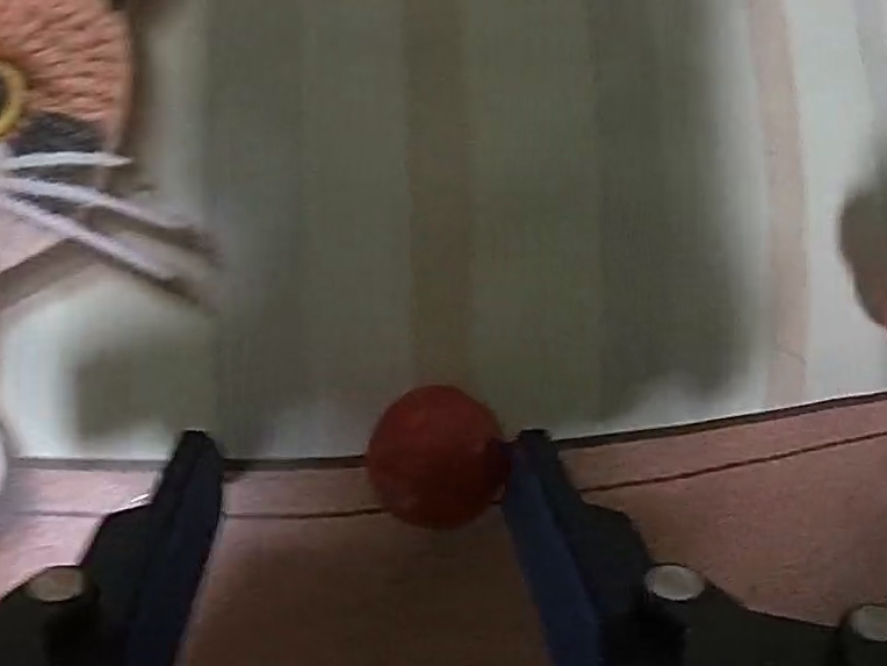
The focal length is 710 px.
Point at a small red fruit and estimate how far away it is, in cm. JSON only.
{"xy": [434, 448], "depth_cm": 12.1}
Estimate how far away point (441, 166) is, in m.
0.138
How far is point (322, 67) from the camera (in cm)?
13.5
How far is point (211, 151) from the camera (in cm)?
13.3
